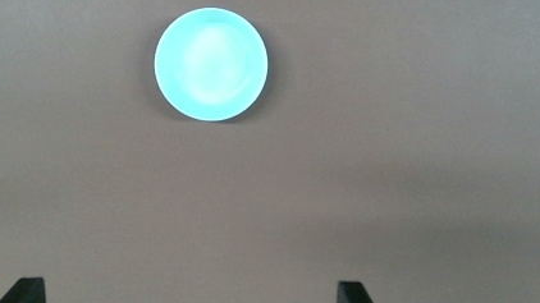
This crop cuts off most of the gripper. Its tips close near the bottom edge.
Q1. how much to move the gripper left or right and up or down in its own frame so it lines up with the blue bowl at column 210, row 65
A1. Move the gripper 0.6 cm to the left and 6.5 cm up.

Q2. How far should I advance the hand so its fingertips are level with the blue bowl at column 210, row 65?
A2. Around 40.9 cm to go.

